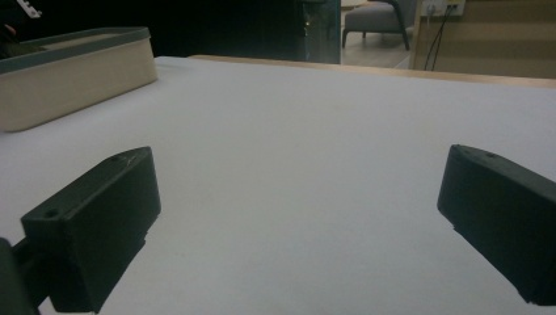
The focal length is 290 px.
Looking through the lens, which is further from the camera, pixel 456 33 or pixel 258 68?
pixel 456 33

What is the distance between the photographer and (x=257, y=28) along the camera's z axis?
152.1 cm

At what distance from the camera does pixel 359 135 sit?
0.281 m

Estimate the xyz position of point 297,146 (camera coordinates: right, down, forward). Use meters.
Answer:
(0.019, -0.011, 0.277)

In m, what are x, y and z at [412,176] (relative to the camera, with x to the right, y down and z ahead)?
(0.103, 0.015, 0.218)

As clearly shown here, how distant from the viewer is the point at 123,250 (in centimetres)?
7.3

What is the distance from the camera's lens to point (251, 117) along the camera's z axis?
1.145 ft

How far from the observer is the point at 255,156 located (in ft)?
0.888

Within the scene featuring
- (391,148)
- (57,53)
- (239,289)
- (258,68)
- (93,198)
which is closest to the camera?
(93,198)

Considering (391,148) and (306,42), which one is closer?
(391,148)

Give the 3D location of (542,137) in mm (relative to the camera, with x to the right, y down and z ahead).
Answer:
(226, -17, 241)

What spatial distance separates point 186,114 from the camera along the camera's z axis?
37.9 centimetres

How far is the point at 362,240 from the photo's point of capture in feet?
0.565

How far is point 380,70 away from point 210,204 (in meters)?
0.422

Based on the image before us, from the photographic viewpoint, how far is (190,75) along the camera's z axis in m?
0.551

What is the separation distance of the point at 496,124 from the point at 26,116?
0.564 m

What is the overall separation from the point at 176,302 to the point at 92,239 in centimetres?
10.9

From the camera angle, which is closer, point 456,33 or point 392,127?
point 392,127

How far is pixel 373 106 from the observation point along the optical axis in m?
0.335

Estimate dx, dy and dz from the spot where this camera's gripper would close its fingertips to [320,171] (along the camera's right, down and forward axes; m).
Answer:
(0.027, 0.005, 0.125)

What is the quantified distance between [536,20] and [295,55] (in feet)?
3.546

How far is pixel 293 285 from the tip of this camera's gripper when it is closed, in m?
0.074

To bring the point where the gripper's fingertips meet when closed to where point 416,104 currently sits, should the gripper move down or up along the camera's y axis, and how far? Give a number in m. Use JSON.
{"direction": "up", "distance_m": 0.068}

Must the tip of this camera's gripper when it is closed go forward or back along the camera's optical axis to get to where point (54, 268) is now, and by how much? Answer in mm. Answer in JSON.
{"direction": "back", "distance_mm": 54}

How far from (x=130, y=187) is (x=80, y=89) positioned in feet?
1.471

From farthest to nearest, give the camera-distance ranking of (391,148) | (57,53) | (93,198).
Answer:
(57,53), (391,148), (93,198)

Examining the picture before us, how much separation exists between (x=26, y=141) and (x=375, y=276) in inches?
17.16
